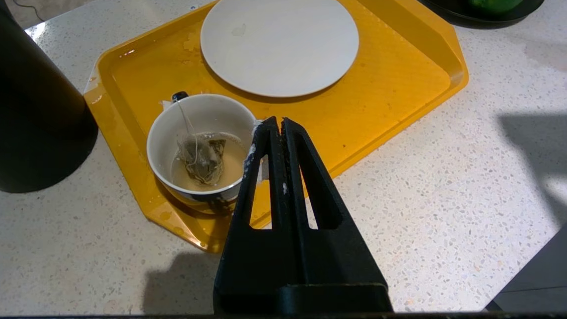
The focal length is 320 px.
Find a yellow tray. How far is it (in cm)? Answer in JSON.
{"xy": [406, 73], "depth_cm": 40.6}
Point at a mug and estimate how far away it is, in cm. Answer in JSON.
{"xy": [217, 114], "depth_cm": 28.4}
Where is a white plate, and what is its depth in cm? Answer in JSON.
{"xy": [281, 36], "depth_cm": 42.2}
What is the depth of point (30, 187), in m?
0.322
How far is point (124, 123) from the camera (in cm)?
33.8
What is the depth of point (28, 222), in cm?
31.6
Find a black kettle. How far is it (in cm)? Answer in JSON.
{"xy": [14, 126], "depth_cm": 26.6}
